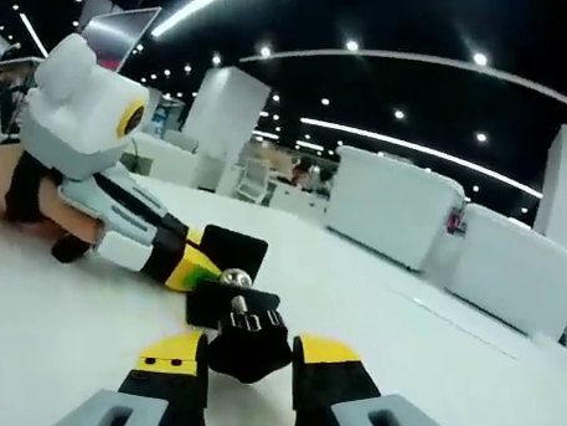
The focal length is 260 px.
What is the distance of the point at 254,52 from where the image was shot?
3.893 metres

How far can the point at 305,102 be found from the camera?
5017mm

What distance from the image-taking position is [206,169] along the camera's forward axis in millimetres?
3607

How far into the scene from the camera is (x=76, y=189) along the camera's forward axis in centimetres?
11.3

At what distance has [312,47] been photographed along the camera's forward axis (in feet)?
10.855

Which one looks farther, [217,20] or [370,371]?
[217,20]

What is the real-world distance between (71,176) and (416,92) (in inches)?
170.19

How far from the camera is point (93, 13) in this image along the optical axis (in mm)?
822

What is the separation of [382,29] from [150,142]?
2.778 meters

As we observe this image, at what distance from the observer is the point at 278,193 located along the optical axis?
307.8 cm

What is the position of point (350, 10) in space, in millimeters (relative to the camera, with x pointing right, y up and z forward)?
(839, 2273, 2262)

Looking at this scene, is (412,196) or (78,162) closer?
(78,162)

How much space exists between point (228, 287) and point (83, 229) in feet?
0.305

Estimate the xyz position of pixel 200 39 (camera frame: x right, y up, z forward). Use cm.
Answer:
(-139.6, 311.8, 376.8)

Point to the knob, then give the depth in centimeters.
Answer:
[247,352], 9.7 centimeters

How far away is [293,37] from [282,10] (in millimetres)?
572

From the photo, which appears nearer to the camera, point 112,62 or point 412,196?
point 112,62

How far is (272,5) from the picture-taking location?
2.592m
